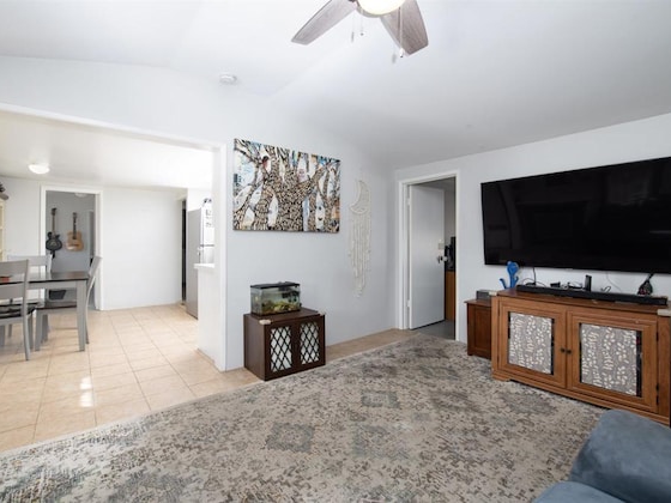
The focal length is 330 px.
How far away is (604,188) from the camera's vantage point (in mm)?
2826

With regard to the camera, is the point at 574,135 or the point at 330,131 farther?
the point at 330,131

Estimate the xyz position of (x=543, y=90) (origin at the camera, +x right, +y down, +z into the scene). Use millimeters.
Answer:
(1542, -1200, 2533)

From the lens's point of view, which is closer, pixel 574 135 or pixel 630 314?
pixel 630 314

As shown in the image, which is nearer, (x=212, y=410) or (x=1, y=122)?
(x=212, y=410)

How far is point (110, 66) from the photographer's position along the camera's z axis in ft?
8.04

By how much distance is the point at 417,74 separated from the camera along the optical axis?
2561 mm

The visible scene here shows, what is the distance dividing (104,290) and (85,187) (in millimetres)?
1821

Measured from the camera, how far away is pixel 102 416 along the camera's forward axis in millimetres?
2228

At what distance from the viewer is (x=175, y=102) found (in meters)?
2.75

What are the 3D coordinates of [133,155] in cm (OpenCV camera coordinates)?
(-242, -115, 388)

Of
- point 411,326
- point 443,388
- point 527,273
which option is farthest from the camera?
point 411,326

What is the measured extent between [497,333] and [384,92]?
2.30 meters

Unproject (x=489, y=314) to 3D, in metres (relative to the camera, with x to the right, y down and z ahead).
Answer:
(1.53, 0.63, 3.39)

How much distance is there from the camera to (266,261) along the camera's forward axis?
3283 mm

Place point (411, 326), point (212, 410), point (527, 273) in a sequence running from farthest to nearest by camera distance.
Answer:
point (411, 326) → point (527, 273) → point (212, 410)

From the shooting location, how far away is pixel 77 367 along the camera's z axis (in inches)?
121

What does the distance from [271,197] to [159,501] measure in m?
2.45

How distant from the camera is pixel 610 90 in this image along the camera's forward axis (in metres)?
2.44

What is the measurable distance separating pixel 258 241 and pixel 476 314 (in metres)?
2.34

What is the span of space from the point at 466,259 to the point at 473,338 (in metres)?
0.92

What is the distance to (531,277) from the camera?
342 cm

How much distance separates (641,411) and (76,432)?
145 inches
